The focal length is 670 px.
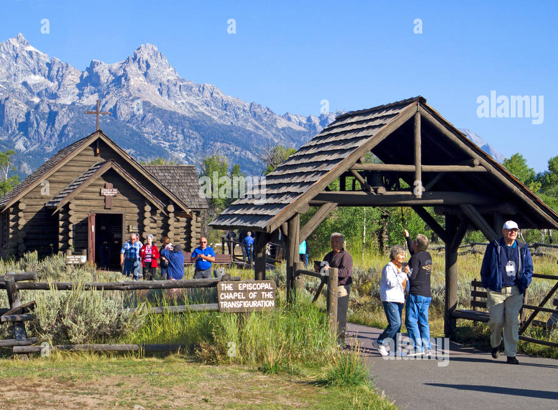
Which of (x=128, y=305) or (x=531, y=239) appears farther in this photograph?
(x=531, y=239)

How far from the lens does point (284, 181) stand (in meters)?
11.8

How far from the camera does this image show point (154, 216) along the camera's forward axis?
27310 millimetres

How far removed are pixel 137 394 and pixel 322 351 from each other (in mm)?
3016

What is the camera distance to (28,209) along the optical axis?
27.1 meters

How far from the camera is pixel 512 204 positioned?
12.0m

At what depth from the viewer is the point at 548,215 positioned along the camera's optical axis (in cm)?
1185

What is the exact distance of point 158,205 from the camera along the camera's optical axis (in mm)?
26620

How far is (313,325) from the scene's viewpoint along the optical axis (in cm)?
972

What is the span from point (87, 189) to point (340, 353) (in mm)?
18289

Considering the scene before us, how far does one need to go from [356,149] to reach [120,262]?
63.0 feet

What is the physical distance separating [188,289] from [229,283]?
2.20m

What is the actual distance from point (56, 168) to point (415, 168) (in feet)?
64.2

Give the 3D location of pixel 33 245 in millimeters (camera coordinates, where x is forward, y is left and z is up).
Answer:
(27102, 10248, -1694)

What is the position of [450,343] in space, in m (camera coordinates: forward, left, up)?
(12.57, -3.18, -2.57)

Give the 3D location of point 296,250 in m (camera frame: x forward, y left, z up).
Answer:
(10.93, -0.28, -0.74)

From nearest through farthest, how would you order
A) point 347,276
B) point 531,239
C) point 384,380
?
point 384,380 < point 347,276 < point 531,239

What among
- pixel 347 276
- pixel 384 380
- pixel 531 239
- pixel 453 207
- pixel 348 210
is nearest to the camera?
pixel 384 380

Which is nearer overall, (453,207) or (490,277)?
(490,277)

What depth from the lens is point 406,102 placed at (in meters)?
11.5

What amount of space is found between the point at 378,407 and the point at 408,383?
1731 mm

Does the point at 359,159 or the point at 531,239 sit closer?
the point at 359,159

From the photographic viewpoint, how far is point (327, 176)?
10.5 metres
